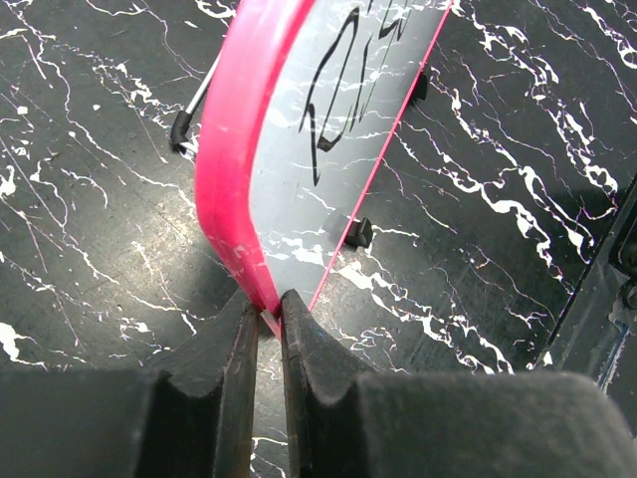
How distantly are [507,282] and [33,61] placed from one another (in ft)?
1.378

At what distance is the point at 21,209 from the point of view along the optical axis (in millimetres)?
267

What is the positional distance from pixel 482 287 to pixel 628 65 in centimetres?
32.7

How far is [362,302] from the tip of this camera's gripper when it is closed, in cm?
20.7

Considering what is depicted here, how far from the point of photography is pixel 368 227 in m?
0.350

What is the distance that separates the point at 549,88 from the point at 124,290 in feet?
1.468

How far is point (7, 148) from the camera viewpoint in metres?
0.270

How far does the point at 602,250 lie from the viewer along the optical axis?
448mm

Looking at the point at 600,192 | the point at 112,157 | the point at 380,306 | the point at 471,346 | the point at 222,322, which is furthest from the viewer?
the point at 600,192

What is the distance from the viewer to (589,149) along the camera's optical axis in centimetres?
46.4

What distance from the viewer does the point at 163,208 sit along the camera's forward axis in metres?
0.301

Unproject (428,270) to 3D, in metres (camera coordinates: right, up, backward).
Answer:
(0.091, -0.027, -0.373)

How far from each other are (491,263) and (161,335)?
286 mm

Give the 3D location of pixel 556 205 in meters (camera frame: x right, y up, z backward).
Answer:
(0.228, 0.032, -0.436)

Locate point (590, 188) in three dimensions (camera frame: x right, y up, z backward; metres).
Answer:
(0.270, 0.050, -0.455)

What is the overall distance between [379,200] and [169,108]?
183 mm

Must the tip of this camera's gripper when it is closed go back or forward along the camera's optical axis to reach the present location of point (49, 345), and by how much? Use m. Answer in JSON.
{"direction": "forward", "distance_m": 0.112}

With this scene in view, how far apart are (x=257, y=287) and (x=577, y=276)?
0.418 m

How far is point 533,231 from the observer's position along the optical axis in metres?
0.421

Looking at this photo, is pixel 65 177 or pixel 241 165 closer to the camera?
pixel 241 165

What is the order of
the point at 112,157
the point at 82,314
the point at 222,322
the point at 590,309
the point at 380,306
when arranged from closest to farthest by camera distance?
the point at 222,322
the point at 82,314
the point at 112,157
the point at 380,306
the point at 590,309

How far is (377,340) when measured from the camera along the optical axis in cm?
34.6

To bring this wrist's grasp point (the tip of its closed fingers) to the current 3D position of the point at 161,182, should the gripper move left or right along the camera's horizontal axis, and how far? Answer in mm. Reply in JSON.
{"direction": "left", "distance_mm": 96}

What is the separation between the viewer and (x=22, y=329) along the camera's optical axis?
0.842 feet

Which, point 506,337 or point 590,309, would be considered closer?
point 506,337

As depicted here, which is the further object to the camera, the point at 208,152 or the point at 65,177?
the point at 65,177

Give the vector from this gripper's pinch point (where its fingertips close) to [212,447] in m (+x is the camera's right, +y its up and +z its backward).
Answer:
(0.004, -0.007, 0.096)
